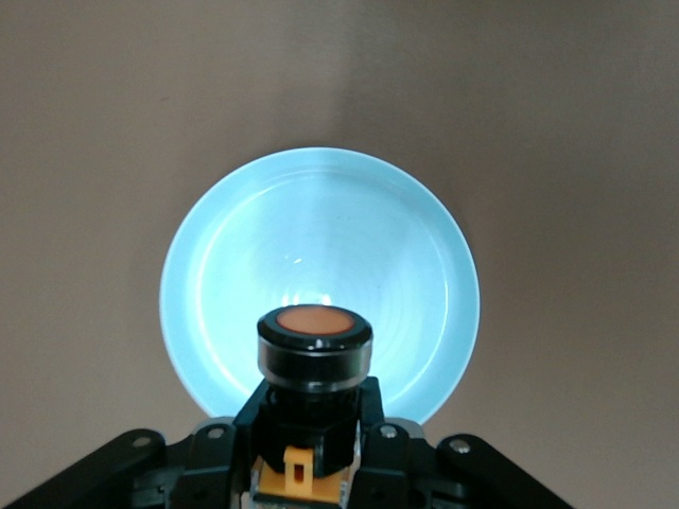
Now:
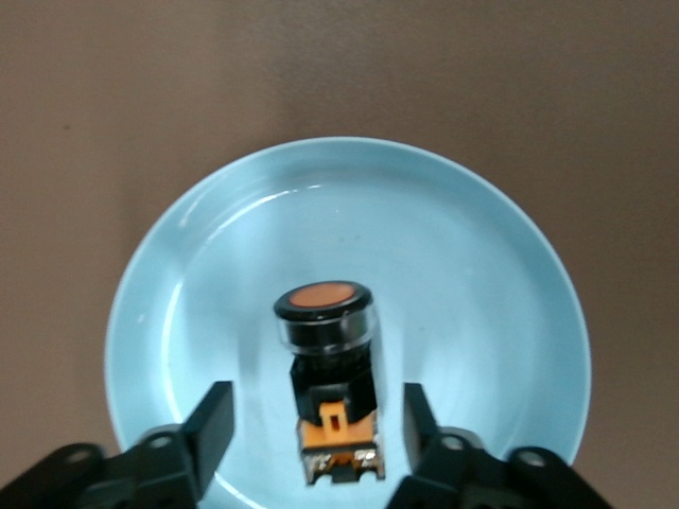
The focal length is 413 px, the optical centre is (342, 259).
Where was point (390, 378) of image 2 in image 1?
hidden
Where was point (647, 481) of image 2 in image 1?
[500, 417]
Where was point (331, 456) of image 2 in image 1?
moved
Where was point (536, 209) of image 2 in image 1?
[468, 225]
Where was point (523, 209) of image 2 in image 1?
[460, 223]
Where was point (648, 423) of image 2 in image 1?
[509, 379]
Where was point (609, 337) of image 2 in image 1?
[497, 319]
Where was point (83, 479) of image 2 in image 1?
on the gripper
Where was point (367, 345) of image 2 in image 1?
moved
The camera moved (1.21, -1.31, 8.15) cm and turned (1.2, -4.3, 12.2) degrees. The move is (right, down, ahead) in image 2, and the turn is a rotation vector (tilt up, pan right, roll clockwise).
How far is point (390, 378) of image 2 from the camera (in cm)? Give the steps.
Same point in image 1: hidden, so can't triangulate
Estimated depth: about 17.0 cm
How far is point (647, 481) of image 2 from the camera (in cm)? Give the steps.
Same point in image 1: (500, 417)
Lens distortion: small
Corrected for the turn = (500, 417) rotated by (-1.2, 4.3, -12.2) degrees = (570, 391)
Parallax in y = 391 - 481 = -90 px
Pixels from centre = 391 - 259 = 132 px
Depth = (focal length * move down - pixels from centre * move ahead) / parallax = (413 * (-1.31) - 132 * 8.15) / (-90) = (-541.03 - 1075.8) / (-90) = -1616.83 / (-90) = 18.0 cm
